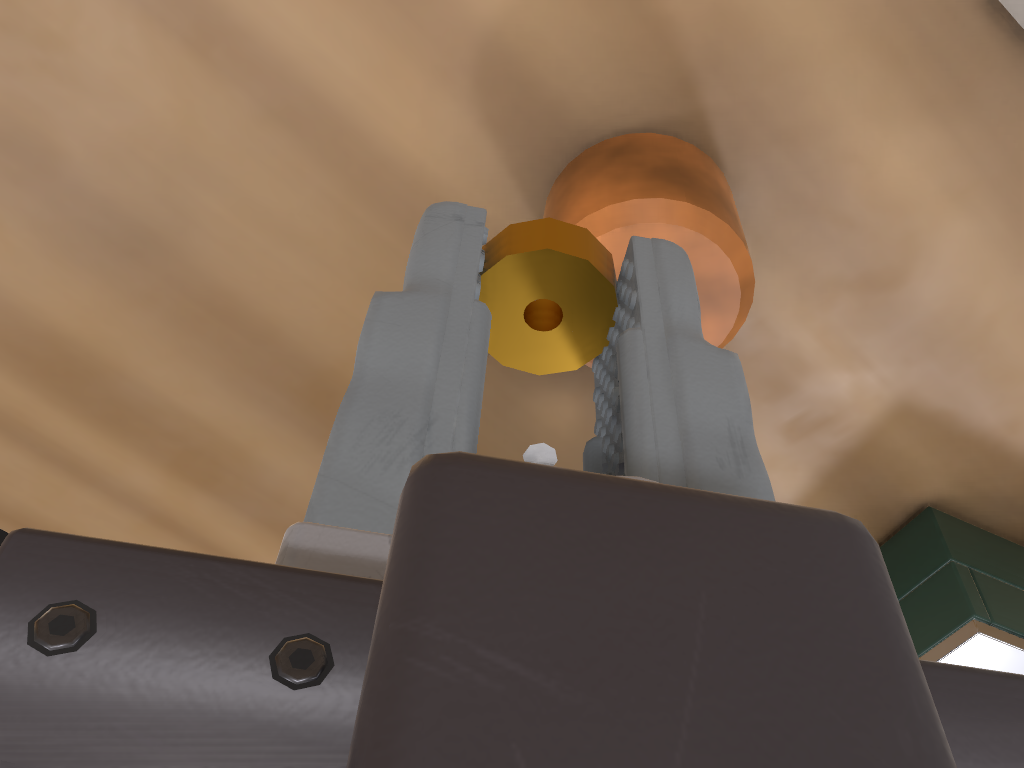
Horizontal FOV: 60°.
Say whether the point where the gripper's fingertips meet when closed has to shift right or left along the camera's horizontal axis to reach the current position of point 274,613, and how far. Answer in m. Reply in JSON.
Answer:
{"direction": "left", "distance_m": 0.024}

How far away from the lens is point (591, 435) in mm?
285

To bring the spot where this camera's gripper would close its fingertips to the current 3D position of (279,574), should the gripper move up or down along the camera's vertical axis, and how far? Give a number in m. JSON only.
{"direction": "down", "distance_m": 0.033}

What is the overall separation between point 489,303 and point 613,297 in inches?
0.81

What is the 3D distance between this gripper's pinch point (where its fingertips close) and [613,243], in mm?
41

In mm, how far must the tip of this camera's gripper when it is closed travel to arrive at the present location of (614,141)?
74

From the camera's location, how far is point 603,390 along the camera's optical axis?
5.94 inches

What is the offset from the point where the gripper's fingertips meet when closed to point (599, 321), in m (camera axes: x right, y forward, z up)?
(0.009, -0.007, -0.006)

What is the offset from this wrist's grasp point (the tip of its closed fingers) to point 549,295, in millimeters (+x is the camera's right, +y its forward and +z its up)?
(1, -10, -2)

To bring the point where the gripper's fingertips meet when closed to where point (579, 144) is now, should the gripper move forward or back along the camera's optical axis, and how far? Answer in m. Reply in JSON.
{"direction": "forward", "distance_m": 0.066}

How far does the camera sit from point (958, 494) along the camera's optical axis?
11.50 inches

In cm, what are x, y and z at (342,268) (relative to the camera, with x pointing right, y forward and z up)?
(-4.8, 25.0, 3.3)

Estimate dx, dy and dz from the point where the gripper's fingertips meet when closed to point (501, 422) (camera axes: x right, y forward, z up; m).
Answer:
(-0.009, 0.126, -0.029)

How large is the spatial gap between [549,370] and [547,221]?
2.6cm

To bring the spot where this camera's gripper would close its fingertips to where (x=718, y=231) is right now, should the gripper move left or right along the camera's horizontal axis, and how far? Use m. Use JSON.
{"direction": "right", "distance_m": 0.039}

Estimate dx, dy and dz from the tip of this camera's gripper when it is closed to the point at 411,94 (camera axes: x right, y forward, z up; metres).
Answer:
(-0.030, 0.060, 0.054)

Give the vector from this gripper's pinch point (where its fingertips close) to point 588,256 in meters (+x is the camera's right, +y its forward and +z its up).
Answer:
(0.007, -0.014, 0.004)

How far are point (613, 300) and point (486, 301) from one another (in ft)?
0.069

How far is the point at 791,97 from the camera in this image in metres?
0.213

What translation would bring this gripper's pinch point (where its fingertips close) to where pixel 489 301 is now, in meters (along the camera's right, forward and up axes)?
(-0.009, -0.009, -0.003)
